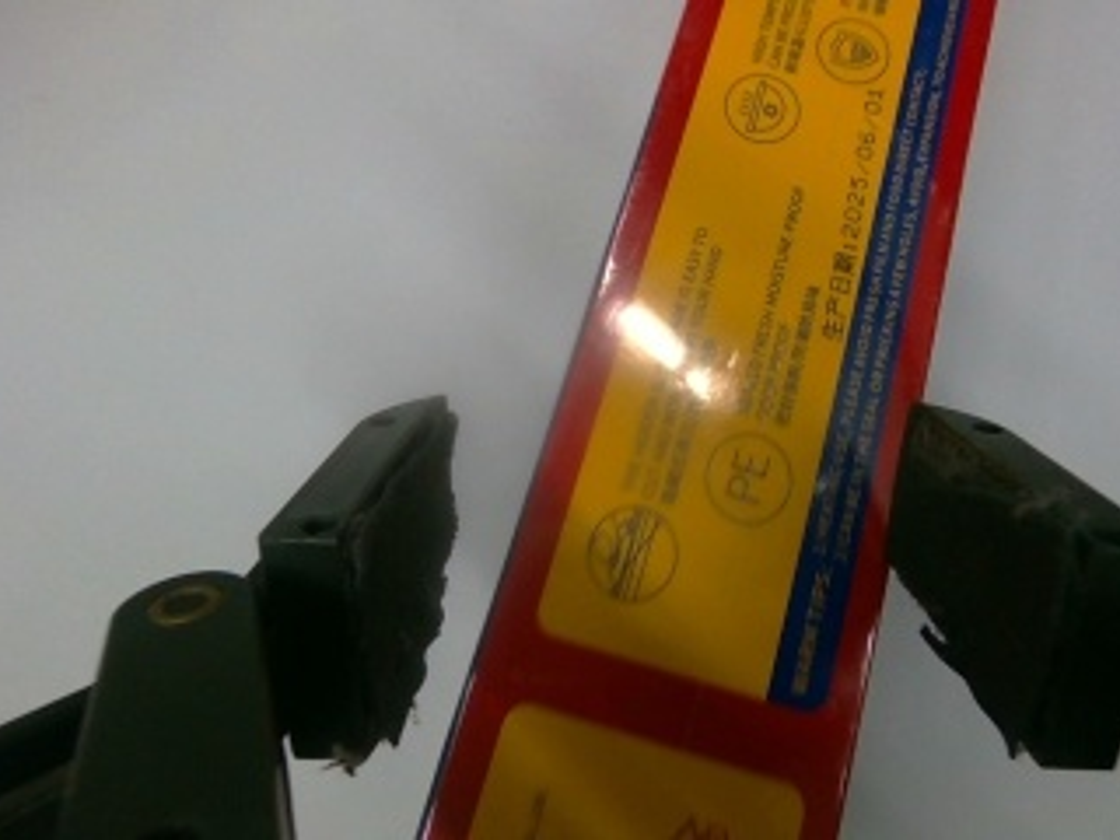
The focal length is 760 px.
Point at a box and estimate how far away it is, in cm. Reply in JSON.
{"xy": [733, 390], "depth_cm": 11.0}
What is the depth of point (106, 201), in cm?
18.1
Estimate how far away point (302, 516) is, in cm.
7.3
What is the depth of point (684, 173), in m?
0.12
